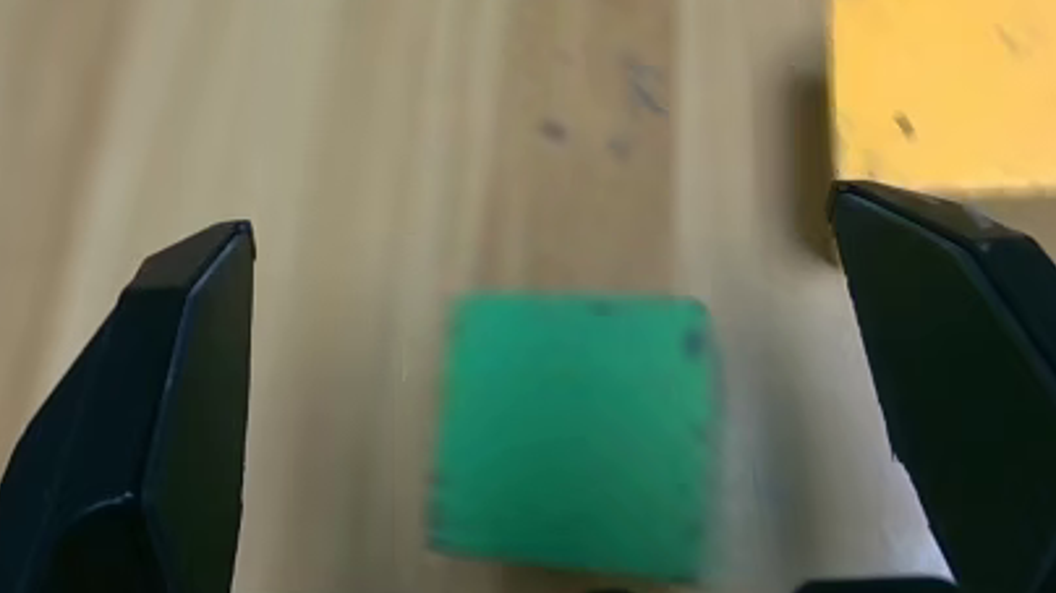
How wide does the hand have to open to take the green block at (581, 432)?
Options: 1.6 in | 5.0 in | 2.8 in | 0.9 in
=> 1.6 in
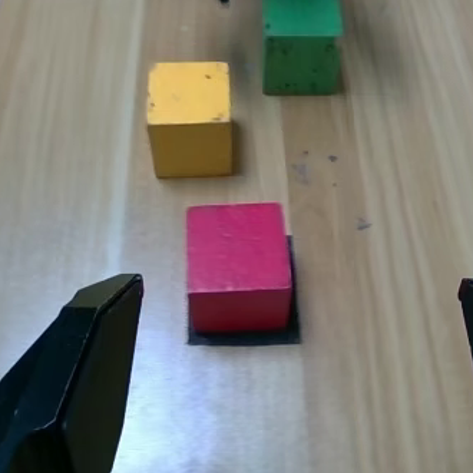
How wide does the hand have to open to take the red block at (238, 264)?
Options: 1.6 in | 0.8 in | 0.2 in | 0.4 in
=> 1.6 in
